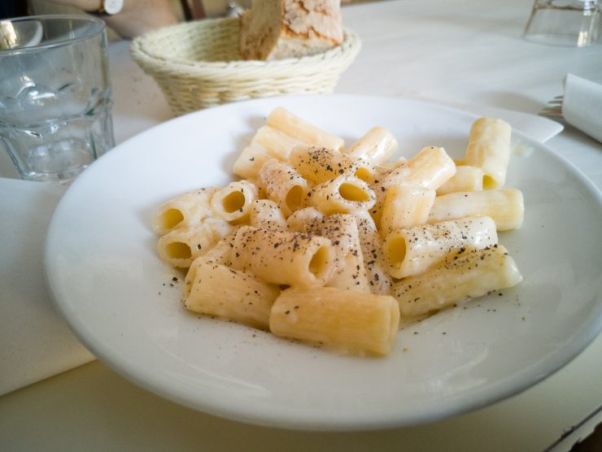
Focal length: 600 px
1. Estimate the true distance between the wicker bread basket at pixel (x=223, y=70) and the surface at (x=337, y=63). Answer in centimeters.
roughly 7.9 centimetres
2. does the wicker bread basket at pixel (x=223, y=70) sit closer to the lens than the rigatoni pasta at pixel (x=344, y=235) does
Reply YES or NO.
NO
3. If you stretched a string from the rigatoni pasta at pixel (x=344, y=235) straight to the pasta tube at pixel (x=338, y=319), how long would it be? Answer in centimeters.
roughly 4.3 centimetres
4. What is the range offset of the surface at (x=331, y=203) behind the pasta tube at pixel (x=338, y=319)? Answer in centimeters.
roughly 4.7 centimetres
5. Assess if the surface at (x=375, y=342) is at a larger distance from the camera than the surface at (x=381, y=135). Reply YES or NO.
NO
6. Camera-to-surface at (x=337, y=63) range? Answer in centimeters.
roughly 39.1 centimetres
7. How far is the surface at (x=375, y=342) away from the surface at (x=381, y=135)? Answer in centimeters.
roughly 14.7 centimetres
